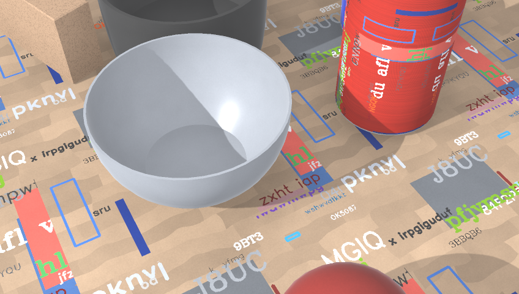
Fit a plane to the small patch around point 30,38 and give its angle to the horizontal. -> 90 deg
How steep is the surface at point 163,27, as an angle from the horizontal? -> 89 deg
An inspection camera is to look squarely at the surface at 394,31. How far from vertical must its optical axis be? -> 90 deg
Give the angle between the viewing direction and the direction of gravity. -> 41 deg
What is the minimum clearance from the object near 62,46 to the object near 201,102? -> 5.9 centimeters
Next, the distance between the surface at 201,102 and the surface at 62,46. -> 9.9 centimeters
